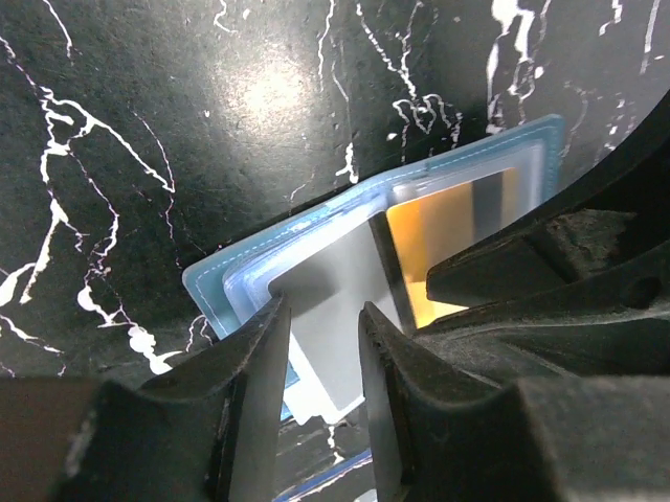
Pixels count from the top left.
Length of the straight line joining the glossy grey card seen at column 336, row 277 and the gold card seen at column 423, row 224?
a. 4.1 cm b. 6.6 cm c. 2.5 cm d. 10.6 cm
a.

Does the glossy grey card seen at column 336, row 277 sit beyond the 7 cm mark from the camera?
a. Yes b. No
a.

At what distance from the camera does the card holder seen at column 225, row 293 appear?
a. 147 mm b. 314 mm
a.

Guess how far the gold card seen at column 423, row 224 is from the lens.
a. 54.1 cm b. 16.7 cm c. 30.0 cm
b.

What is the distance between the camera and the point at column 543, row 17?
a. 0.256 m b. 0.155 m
b.

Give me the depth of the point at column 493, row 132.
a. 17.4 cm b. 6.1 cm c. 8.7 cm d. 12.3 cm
a.

